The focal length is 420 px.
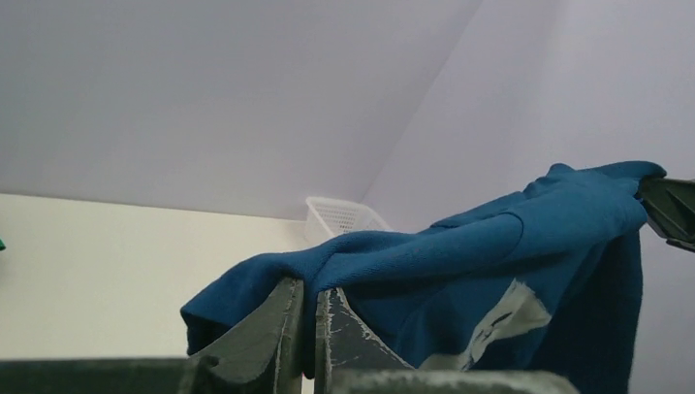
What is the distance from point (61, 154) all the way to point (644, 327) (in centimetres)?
111.4

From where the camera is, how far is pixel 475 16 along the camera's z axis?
42.55 inches

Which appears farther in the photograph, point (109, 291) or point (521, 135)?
point (521, 135)

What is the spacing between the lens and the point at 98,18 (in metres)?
0.661

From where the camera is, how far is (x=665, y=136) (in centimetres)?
77.0

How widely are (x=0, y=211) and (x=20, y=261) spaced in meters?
0.127

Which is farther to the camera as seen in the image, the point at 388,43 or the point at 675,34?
the point at 388,43

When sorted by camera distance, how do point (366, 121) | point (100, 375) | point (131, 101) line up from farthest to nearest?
point (366, 121), point (131, 101), point (100, 375)

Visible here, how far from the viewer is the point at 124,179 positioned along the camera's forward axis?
33.11 inches

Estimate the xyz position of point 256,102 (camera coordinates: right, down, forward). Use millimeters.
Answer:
(-198, -204, 902)

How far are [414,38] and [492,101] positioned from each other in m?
0.245

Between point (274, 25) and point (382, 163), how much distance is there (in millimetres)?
548

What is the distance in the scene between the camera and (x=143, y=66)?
739 millimetres

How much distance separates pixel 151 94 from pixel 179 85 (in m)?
0.054

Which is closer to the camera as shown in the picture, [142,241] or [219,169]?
[142,241]

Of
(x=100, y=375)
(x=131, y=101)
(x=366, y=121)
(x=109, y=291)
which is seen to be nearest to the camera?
(x=100, y=375)

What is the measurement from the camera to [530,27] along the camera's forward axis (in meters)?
0.972

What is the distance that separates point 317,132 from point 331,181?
0.605 feet

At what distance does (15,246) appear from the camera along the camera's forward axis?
64.7 centimetres

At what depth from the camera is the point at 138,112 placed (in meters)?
0.779

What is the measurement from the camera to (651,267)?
760 mm

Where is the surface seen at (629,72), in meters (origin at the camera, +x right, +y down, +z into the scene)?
(0.546, -0.241, 0.821)

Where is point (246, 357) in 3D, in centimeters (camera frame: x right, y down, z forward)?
(-1.8, 2.9, 7.3)
